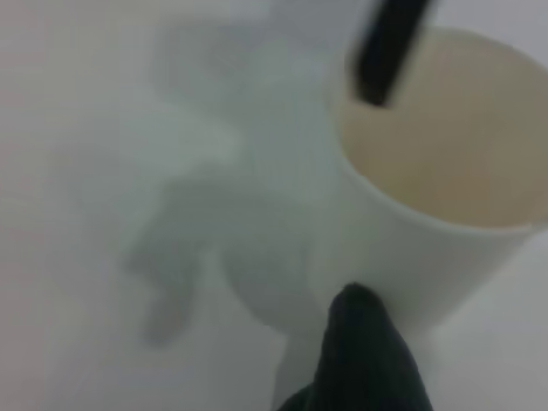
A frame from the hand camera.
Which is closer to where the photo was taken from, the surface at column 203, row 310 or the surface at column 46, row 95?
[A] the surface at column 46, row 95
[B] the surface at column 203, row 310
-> B
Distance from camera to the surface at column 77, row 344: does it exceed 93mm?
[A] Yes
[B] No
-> A
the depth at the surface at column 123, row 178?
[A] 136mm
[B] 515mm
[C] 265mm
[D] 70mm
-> C
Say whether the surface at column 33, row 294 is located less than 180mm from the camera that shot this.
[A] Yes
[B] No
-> B
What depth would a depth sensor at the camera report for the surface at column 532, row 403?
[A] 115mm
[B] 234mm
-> B
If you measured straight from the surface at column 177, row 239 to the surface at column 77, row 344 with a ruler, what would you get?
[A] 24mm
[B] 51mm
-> B
